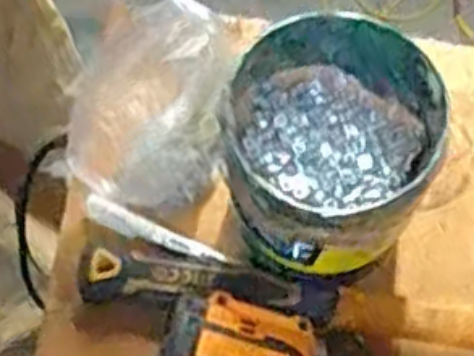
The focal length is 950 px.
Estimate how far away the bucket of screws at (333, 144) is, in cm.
53.2
